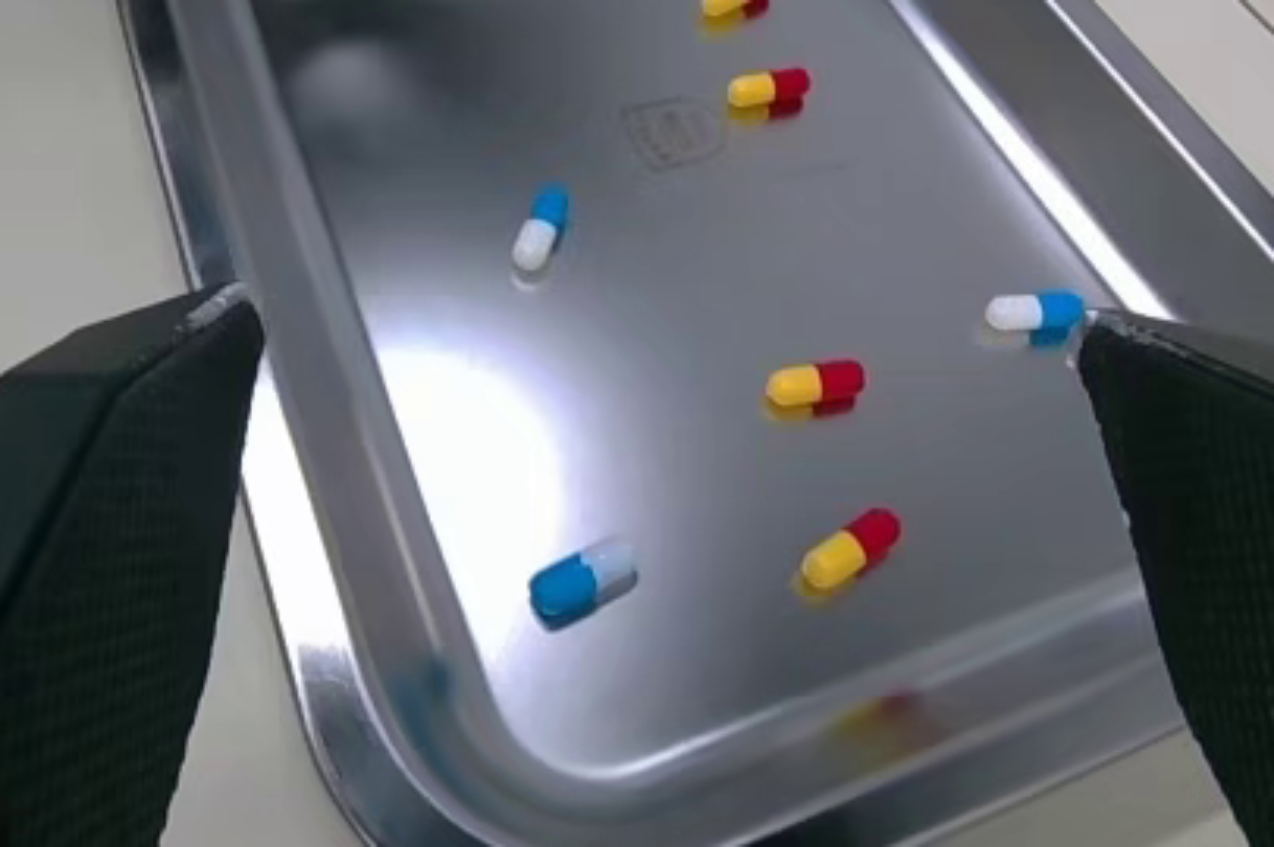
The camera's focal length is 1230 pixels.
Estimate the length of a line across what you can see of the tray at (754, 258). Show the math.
Real size ≈ 19.8 cm
Endpoints: (277, 380), (1217, 140)
Apparent size = √((1217 − 277)² + (380 − 140)²) = 970 px
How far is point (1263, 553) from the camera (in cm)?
7.6
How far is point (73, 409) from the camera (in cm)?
7.1
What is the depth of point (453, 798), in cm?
17.4
